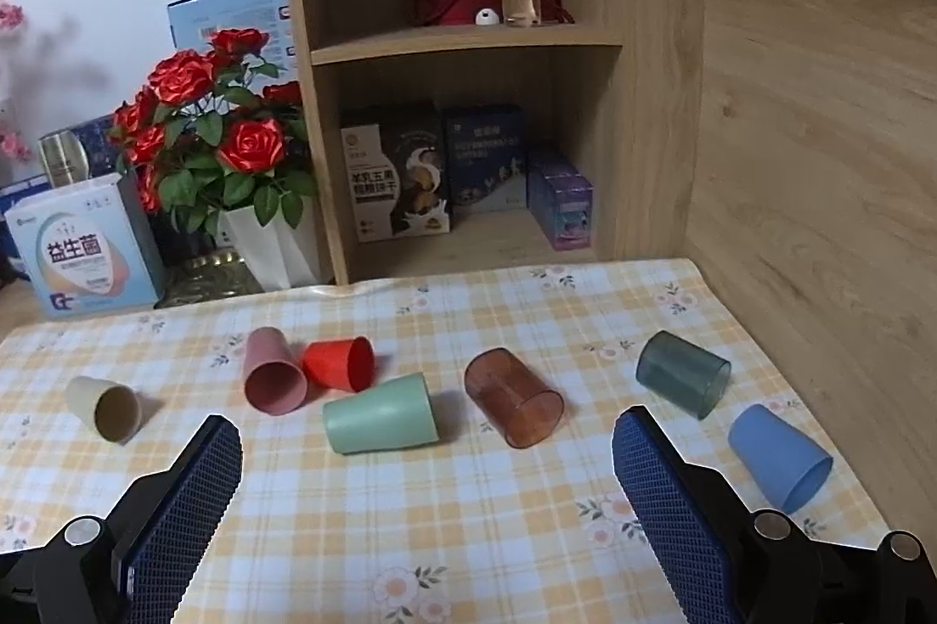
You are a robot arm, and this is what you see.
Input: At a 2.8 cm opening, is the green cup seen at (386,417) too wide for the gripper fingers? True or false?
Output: true
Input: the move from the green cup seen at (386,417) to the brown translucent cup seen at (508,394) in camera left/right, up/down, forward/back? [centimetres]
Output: 11.6 cm to the right, 2.1 cm up, 0.4 cm forward
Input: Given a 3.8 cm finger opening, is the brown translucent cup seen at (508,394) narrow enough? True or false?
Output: false
